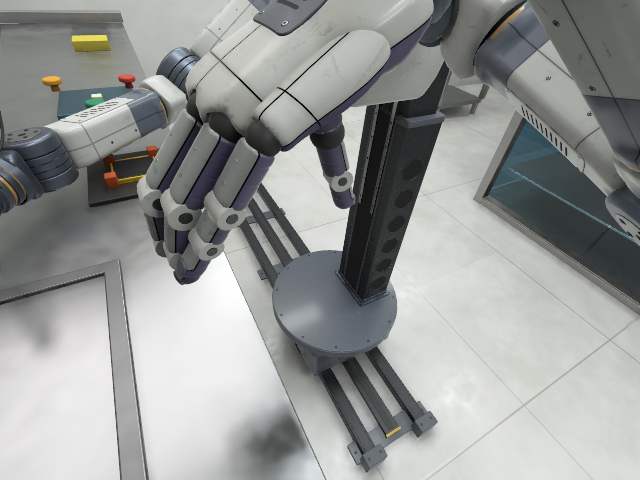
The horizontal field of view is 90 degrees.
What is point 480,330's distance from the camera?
1399 mm

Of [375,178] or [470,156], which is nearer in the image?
[375,178]

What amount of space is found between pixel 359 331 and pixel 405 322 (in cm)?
42.7

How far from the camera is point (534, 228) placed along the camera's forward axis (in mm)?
1886

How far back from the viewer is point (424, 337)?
4.442 feet

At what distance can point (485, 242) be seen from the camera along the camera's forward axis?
1.838 m

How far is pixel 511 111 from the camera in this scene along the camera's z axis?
11.451ft

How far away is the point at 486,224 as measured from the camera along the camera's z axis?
1964 mm

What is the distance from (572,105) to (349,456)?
3.599 ft

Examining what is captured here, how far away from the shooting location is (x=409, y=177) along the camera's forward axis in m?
0.815

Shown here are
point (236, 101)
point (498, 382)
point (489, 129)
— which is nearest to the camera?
point (236, 101)

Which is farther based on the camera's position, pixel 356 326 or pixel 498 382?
pixel 498 382

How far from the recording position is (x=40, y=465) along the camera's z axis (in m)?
0.245

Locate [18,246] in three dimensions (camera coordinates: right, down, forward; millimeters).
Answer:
(-381, 8, 405)

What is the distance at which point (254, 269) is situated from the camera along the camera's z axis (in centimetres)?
156.5

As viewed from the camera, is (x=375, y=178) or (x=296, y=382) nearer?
(x=375, y=178)

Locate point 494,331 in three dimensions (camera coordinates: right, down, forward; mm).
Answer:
(763, 400, 1400)

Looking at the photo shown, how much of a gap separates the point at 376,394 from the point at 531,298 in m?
0.961

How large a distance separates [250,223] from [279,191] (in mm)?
365

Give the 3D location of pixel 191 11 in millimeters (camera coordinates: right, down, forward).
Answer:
(-926, -1646, 2307)

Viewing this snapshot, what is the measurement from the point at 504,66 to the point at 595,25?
0.196 m

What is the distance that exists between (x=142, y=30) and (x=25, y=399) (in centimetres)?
272.4

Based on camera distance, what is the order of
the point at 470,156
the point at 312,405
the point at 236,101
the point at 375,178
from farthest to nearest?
the point at 470,156, the point at 312,405, the point at 375,178, the point at 236,101
